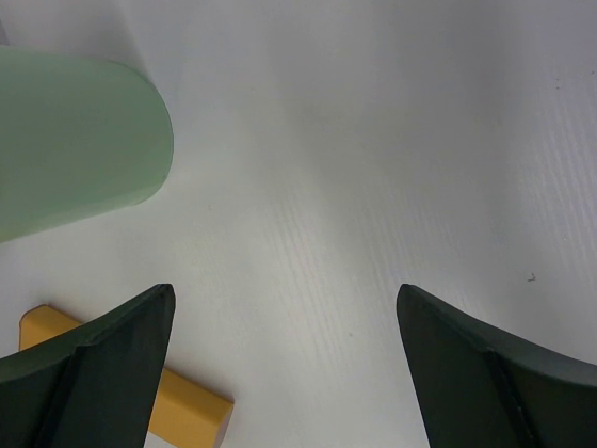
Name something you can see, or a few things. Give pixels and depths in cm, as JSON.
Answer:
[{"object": "lunch box", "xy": [50, 140], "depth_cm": 20.2}, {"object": "bar", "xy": [173, 403], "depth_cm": 32.0}]

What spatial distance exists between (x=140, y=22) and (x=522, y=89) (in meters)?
0.24

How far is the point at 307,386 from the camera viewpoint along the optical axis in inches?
12.14

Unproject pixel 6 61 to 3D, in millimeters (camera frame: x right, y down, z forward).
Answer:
(-138, -77, 196)

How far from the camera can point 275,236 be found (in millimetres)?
287

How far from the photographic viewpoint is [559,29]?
0.21 metres

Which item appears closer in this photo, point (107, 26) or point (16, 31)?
point (107, 26)

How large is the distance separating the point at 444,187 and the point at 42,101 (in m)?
0.22

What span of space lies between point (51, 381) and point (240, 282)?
0.23 m

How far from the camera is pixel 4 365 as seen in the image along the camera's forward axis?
3.04 inches

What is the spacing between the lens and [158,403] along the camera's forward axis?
32.4cm

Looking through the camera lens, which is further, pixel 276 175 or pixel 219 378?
pixel 219 378

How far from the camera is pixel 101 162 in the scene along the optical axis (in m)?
0.23

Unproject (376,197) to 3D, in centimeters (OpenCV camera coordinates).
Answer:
(4.8, -1.6, 25.9)

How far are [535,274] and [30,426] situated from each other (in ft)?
0.83

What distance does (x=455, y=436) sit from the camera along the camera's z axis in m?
0.10

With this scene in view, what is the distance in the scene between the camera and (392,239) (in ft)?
0.86

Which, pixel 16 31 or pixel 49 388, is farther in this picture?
pixel 16 31
